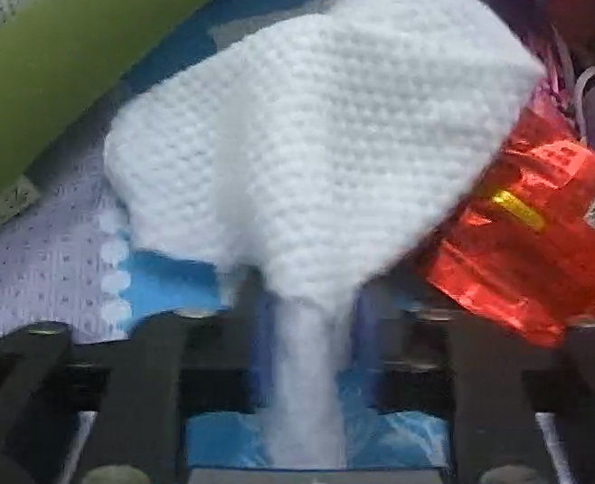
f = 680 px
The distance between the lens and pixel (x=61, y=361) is 9 centimetres.
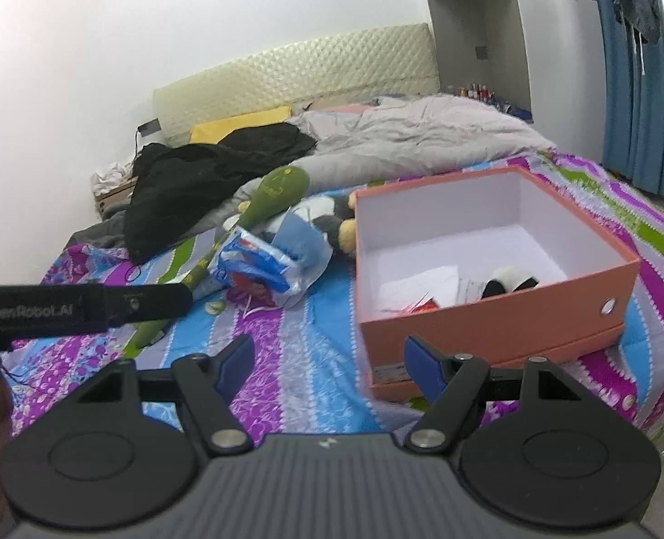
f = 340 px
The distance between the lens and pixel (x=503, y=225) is 58 centimetres.
